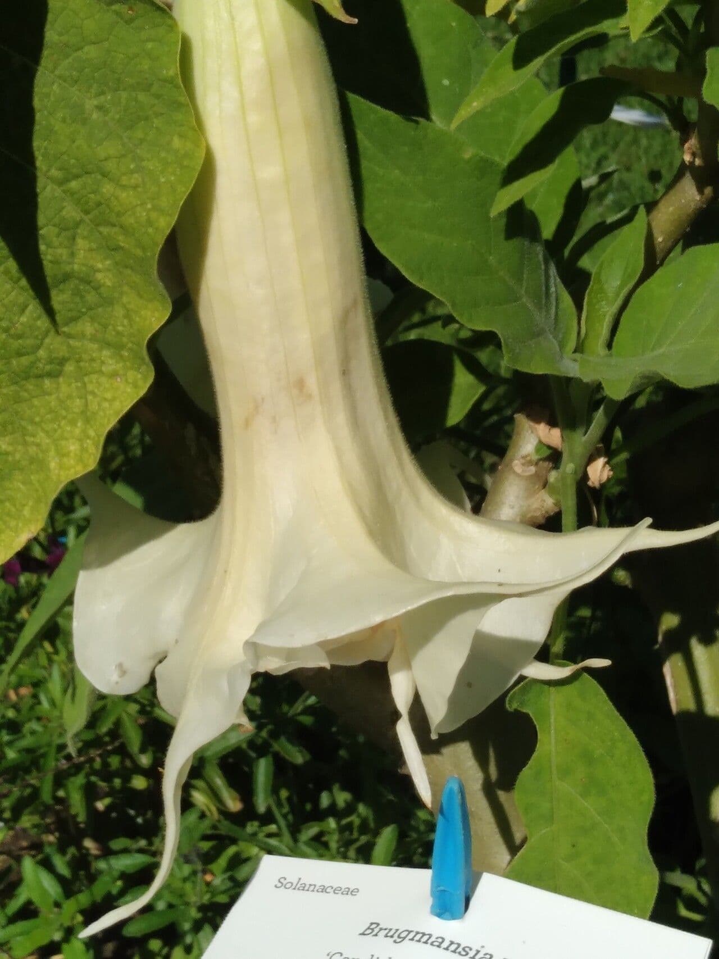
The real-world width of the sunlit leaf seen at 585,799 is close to 44mm.
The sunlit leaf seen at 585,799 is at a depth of 532mm.
